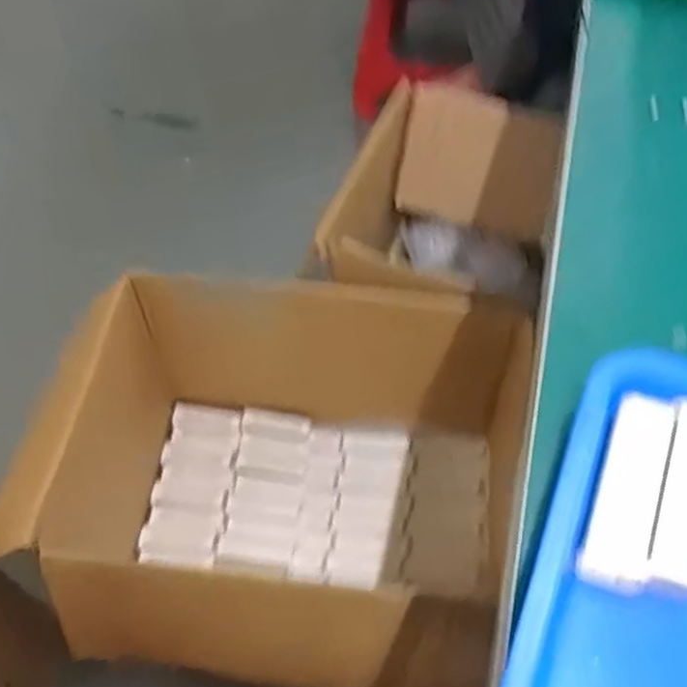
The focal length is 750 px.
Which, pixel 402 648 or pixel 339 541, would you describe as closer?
pixel 402 648

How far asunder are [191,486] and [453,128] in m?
0.630

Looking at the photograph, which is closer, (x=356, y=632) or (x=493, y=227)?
(x=356, y=632)

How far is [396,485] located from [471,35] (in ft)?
3.194

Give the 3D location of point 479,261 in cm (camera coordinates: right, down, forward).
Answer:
(22.4, -13.3, 122.8)

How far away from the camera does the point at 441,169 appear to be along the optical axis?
43.55 inches

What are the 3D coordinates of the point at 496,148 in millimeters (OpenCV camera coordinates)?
(222, -281, 1096)

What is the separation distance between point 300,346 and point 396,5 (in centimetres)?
98.4

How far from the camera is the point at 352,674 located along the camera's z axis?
0.698m

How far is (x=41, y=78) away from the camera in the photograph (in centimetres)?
202.5

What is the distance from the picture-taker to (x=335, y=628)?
69.2 centimetres

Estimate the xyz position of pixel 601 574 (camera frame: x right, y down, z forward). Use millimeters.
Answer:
(137, 123, 382)

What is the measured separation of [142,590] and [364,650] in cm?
21.9

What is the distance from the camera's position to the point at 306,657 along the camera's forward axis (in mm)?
698

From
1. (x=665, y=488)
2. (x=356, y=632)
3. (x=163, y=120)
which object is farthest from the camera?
(x=163, y=120)

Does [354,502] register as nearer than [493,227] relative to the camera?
Yes

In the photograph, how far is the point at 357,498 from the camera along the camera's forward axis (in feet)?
3.521

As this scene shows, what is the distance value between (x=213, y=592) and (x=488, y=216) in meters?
0.731

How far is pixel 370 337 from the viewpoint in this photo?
3.055 feet

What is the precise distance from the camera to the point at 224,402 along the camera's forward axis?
3.678ft

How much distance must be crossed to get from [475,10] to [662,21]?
90.1 cm

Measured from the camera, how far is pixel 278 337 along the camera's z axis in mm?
963

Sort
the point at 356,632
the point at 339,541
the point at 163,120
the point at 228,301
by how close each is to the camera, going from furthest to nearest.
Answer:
the point at 163,120
the point at 339,541
the point at 228,301
the point at 356,632
